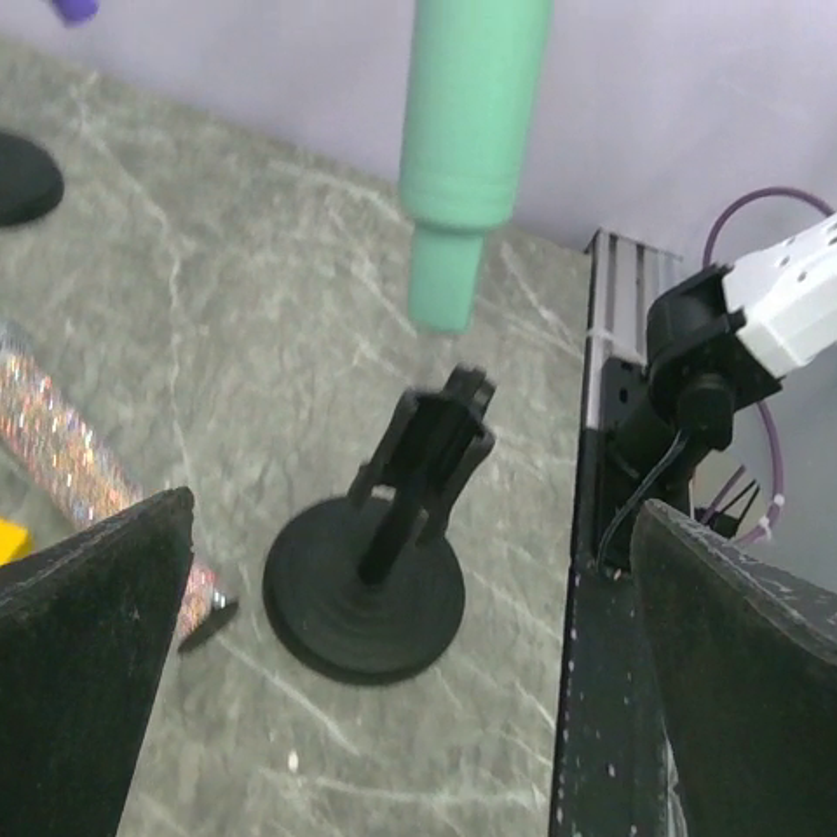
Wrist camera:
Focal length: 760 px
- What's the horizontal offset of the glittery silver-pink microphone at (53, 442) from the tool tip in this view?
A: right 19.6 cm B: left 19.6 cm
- B: left 19.6 cm
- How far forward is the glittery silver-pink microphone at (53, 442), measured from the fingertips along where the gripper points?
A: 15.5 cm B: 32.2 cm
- A: 15.5 cm
